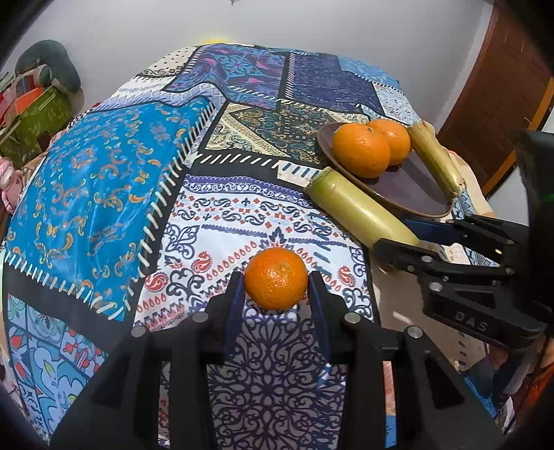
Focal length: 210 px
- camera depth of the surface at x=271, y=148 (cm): 22
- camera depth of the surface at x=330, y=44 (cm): 92
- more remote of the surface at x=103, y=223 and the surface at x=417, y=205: surface at x=417, y=205
